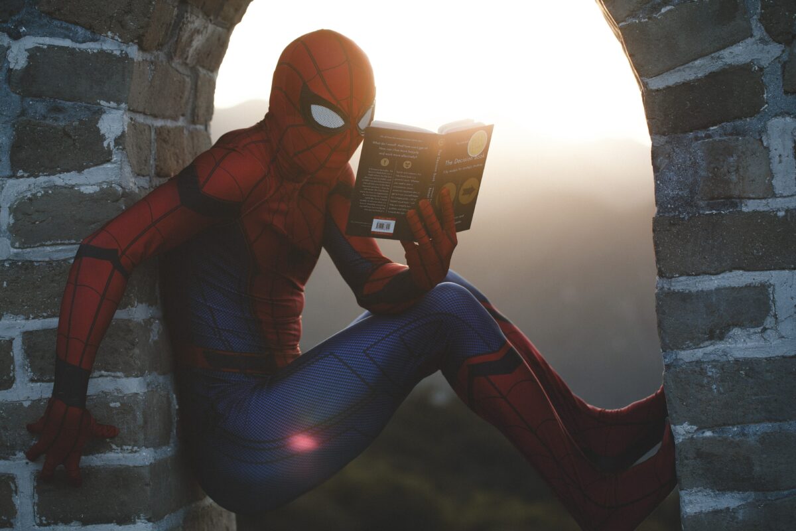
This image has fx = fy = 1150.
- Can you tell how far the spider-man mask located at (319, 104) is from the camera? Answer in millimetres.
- 1847 millimetres
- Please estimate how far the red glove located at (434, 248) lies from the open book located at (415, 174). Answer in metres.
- 0.125 metres
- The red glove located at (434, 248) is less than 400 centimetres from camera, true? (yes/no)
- Yes
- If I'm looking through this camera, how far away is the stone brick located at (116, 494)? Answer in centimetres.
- 185.7 centimetres
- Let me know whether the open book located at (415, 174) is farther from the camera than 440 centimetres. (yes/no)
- No
